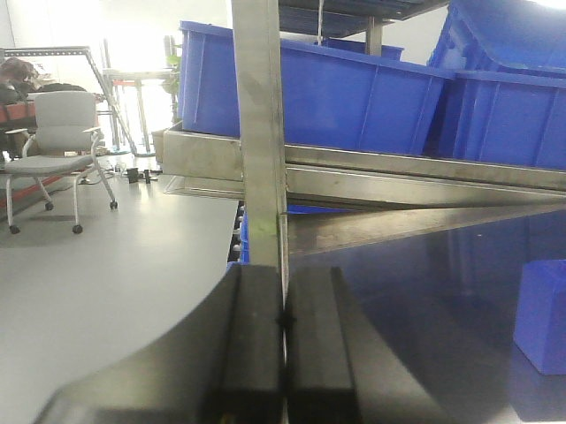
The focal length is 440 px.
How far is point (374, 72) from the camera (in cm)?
73.7
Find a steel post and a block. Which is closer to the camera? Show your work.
Steel post: pixel (261, 132), depth ≈ 62.5 cm
Block: pixel (541, 314), depth ≈ 31.7 cm
Compare the depths: 31.7 < 62.5
Answer: block
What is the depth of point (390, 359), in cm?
7.7
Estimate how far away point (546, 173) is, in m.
0.720
